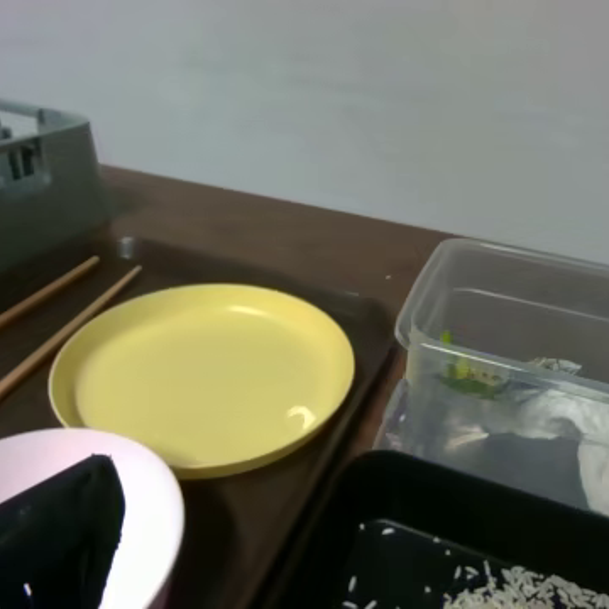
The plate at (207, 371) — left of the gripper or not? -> Yes.
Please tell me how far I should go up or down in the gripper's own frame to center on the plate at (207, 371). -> Down: 12cm.
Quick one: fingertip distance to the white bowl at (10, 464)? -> Approx. 22cm.
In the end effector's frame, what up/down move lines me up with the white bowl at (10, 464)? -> Down: 9cm.
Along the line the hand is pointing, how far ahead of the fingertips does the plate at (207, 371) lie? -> Approx. 24cm.
